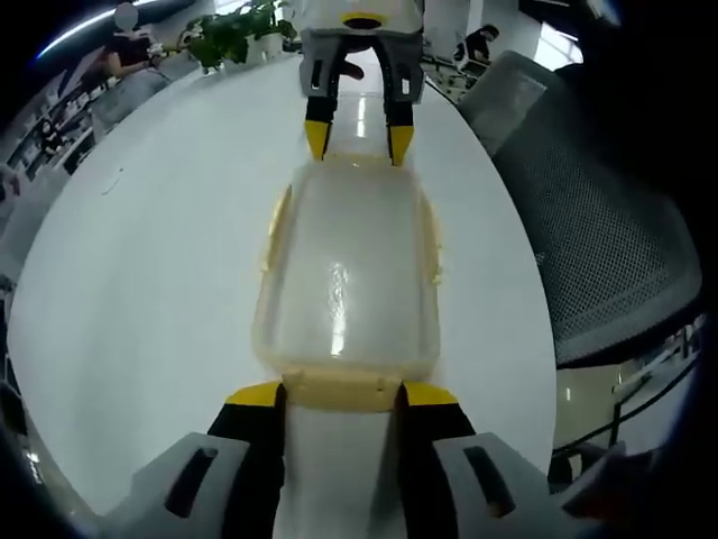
(1) What's the camera depth reading for pixel (x=171, y=288)?
A: 5.8 inches
B: 11.7 inches
C: 23.8 inches
D: 2.8 inches
Solution: A: 5.8 inches
(2) quick q: pixel (x=490, y=148) farther from cam than pixel (x=387, y=475)?
A: Yes
B: No
Solution: A: Yes
(3) Checking: how far is pixel (x=393, y=259) from my camera right now?
A: 3.0 inches
B: 5.9 inches
Solution: B: 5.9 inches
(4) Next, the distance between pixel (x=490, y=148) and pixel (x=489, y=253).
A: 5.5 inches
B: 9.2 inches
Solution: B: 9.2 inches
(5) Pixel (x=171, y=288) and pixel (x=463, y=357): distance?
A: 5.0 inches
B: 8.5 inches
Solution: B: 8.5 inches
(6) Is the camera closer to pixel (x=242, y=101) than to pixel (x=463, y=357)?
A: Yes
B: No
Solution: B: No
(7) Compute the norm of the vector from pixel (x=242, y=101) to pixel (x=393, y=259).
A: 8.3 inches
B: 4.2 inches
C: 2.1 inches
D: 16.4 inches
Solution: D: 16.4 inches
